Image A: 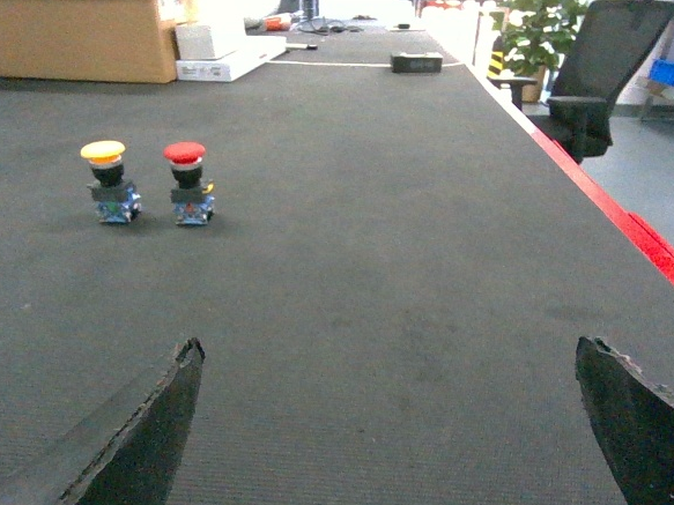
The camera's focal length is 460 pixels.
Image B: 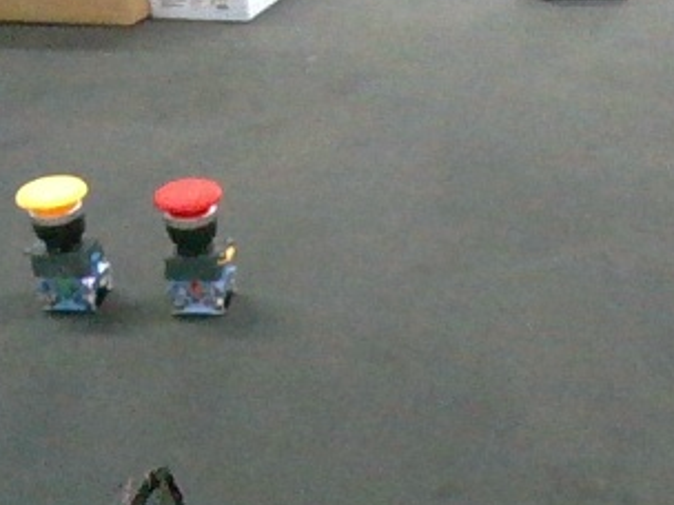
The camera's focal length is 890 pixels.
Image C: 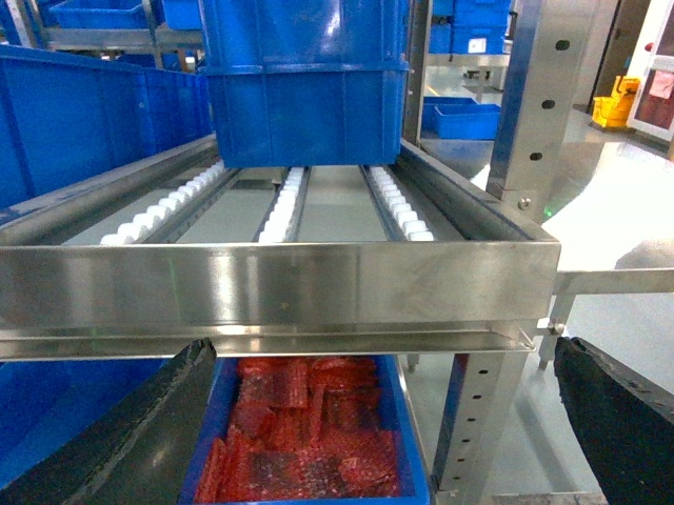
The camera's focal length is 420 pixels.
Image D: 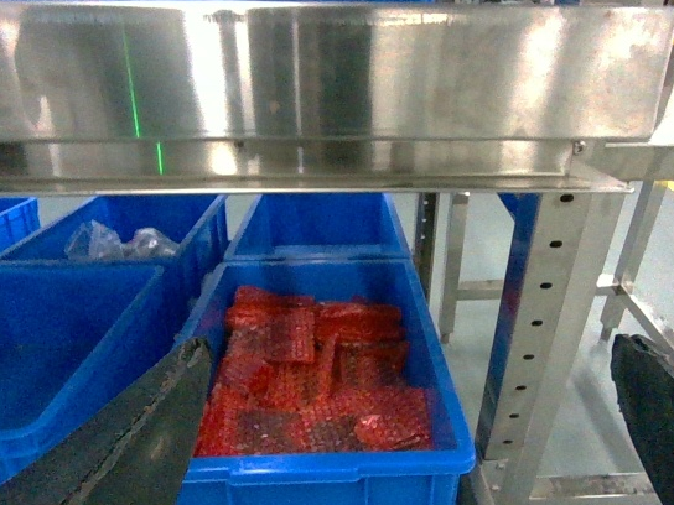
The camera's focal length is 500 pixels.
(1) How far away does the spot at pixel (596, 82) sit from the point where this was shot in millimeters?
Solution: 254 mm.
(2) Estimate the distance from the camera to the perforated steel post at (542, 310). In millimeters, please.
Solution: 510 mm.
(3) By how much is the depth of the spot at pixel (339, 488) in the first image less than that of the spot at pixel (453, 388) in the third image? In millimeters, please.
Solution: 375 mm.
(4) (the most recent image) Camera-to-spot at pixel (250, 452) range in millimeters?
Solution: 567 mm.
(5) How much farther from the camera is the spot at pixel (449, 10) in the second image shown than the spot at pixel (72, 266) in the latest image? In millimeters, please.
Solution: 369 mm.
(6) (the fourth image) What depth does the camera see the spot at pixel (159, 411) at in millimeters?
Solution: 80 mm.
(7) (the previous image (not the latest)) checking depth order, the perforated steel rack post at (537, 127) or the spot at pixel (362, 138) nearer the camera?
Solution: The perforated steel rack post at (537, 127).
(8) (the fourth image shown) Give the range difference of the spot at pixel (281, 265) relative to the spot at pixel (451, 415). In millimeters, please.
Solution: 369 mm.
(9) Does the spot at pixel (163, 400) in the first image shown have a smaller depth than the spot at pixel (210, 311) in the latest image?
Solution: Yes.
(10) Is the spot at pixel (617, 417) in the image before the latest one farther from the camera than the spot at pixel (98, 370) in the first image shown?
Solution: No.
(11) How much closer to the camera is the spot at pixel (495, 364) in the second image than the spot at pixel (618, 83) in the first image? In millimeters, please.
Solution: 1406 mm.
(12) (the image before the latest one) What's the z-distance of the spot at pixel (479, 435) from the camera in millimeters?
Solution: 633 mm.
